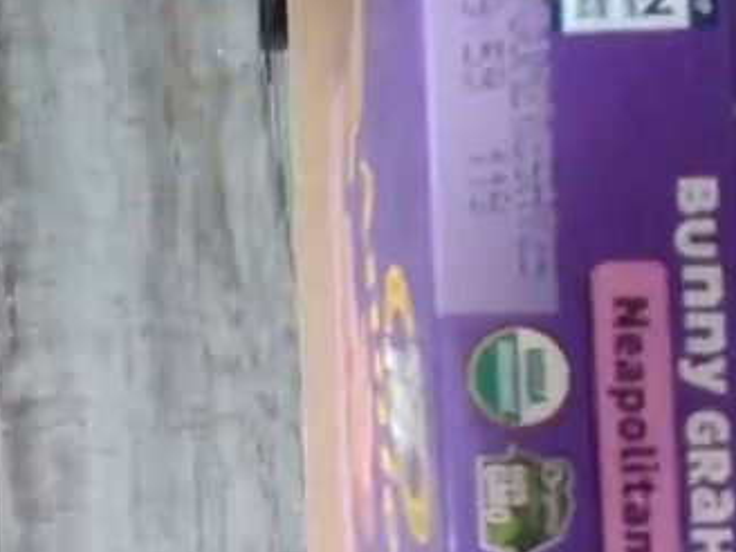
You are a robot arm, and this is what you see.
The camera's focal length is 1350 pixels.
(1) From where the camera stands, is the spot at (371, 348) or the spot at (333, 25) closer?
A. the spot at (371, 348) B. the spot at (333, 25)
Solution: A
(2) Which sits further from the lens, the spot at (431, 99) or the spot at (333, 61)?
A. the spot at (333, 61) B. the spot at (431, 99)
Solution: A
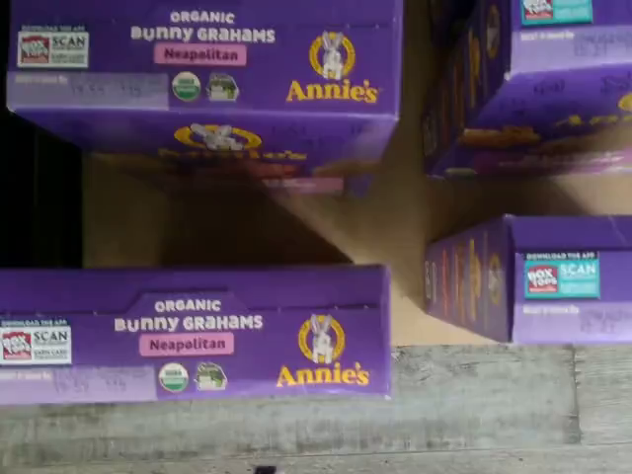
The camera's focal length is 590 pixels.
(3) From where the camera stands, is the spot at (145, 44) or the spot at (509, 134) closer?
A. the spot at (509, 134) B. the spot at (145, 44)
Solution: B
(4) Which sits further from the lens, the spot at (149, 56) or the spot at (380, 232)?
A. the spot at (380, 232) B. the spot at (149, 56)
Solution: A
